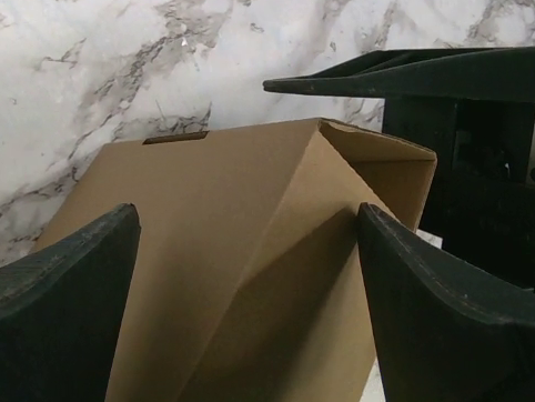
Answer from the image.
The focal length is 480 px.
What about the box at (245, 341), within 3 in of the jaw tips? Yes
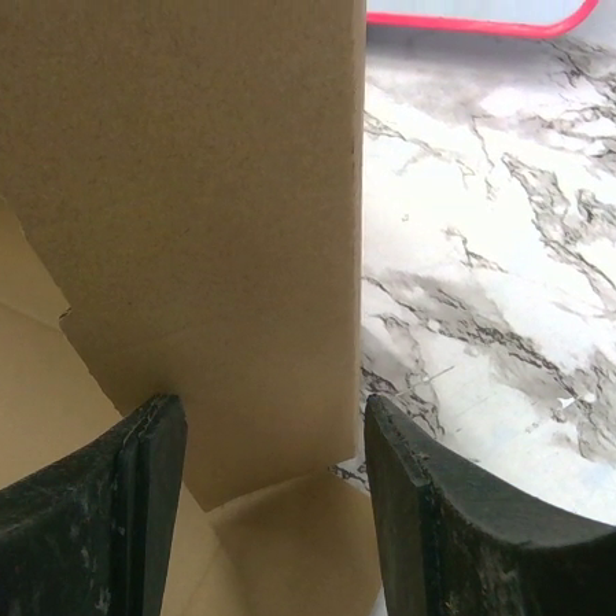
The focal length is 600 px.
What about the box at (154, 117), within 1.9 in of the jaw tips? No
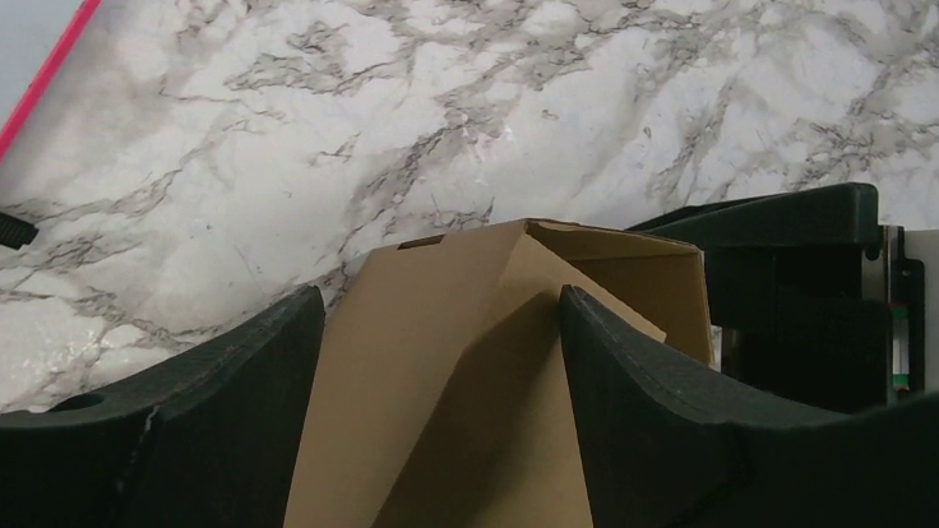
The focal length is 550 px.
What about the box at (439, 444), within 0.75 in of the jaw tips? No
